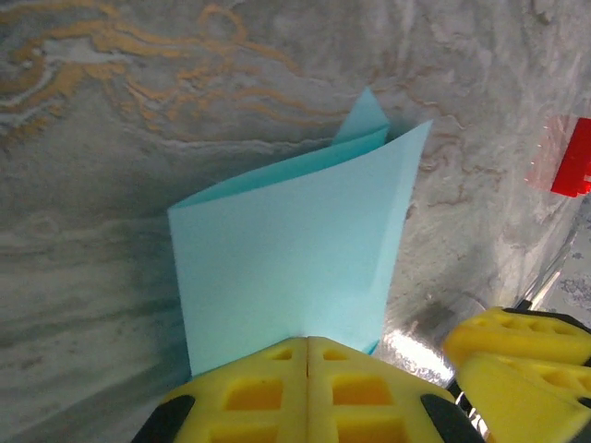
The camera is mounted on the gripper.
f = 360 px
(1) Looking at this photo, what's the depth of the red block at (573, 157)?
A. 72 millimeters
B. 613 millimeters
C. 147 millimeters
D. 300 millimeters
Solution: D
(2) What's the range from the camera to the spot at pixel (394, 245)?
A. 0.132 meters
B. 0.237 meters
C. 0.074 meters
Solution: A
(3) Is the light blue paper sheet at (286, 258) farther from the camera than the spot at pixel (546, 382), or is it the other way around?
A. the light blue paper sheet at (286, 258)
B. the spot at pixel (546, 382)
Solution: B
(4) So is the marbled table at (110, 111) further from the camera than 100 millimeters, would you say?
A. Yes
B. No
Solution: B
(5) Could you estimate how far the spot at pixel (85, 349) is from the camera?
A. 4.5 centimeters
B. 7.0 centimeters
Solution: B
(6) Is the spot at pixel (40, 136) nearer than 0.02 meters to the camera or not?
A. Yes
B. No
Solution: B
